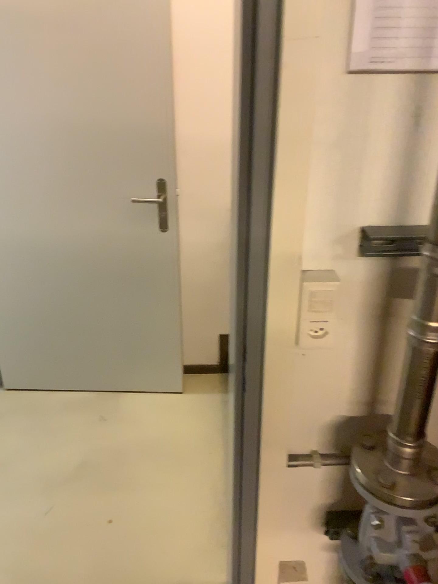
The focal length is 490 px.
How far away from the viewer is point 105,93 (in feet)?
6.20

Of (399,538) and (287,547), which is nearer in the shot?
(399,538)

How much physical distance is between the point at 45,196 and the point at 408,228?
166 centimetres

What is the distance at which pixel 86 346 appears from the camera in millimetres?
2385

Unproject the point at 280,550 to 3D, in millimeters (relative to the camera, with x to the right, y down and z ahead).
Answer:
(148, 627, 1155)

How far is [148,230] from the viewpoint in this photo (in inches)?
83.4

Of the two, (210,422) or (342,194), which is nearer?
(342,194)

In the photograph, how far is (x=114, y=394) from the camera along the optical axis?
2.45 metres

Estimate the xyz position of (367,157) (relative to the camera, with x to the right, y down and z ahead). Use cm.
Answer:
(25, -21, 81)

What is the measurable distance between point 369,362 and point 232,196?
2.84ft

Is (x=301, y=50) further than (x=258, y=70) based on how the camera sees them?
No

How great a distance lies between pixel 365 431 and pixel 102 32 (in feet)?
5.38

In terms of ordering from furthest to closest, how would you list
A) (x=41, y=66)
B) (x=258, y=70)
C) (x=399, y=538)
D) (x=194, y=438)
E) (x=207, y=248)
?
(x=207, y=248) > (x=194, y=438) > (x=41, y=66) > (x=399, y=538) > (x=258, y=70)

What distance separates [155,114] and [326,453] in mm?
1430

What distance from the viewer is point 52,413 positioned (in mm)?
2316

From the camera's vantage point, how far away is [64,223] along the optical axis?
2125 millimetres

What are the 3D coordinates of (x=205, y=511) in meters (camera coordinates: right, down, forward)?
(-0.05, 0.84, 1.80)

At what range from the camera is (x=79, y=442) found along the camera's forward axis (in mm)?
2131

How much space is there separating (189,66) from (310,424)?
1568 millimetres

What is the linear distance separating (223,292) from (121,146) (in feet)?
2.85

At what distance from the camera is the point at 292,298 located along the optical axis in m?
0.87

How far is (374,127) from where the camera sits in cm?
79

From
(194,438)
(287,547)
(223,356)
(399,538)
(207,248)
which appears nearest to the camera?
(399,538)
